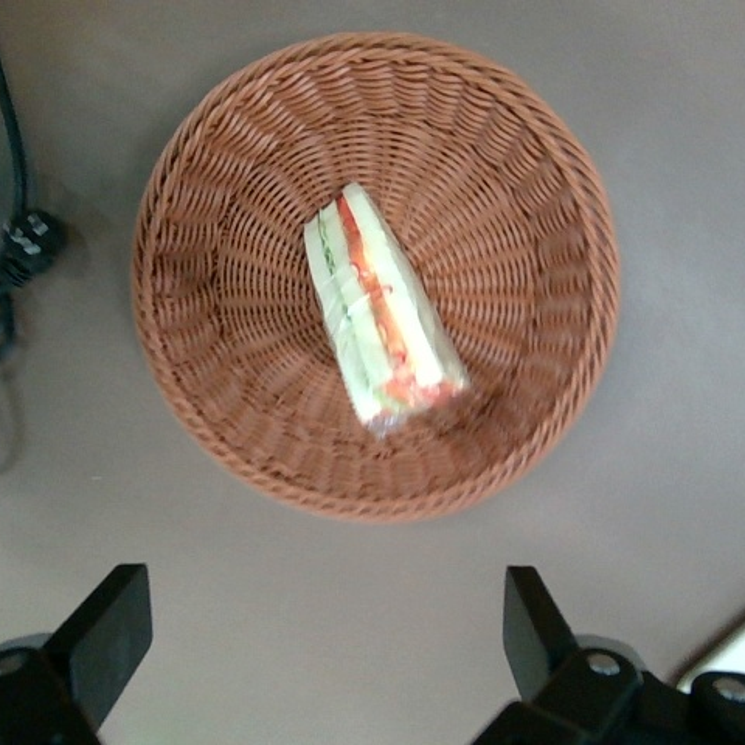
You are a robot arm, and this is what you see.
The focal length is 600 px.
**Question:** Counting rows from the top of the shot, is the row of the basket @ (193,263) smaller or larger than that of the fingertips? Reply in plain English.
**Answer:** The row number is smaller for the basket @ (193,263).

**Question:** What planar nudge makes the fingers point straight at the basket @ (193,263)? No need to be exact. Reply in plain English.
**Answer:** Shift it 11 cm left and 9 cm up.

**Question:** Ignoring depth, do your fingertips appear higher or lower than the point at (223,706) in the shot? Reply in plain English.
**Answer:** In the shot, the fingertips appear higher than the point at (223,706).

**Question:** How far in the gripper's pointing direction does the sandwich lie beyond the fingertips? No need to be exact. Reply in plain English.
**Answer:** Around 16 cm to go.

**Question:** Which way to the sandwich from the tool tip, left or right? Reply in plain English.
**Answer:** I'd say right.

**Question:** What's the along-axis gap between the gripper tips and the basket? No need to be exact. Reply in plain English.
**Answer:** 25 cm along the approach axis.

